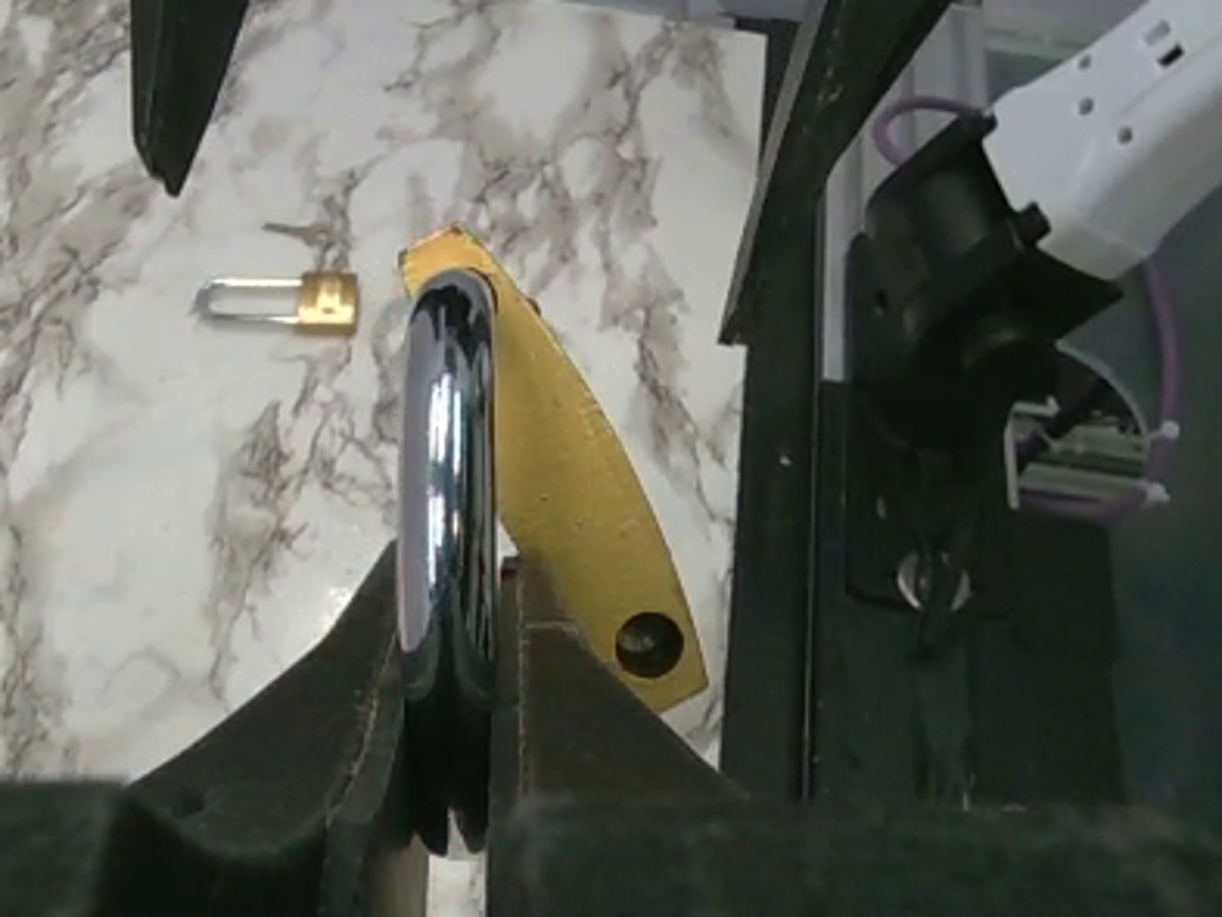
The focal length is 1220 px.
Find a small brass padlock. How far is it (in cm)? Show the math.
Position in the image: (324, 296)
Opposite edges: (197, 303), (356, 303)
Apparent span = 356 - 197 = 159 px
Actual span ~ 7.5 cm
Distance from the camera = focal length * actual span / apparent span = 1220 * 7.5 / 159 = 57.5 cm
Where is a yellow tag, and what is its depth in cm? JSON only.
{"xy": [573, 508], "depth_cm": 15.0}
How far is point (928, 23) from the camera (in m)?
0.170
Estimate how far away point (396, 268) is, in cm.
58.4
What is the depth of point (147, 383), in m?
0.542
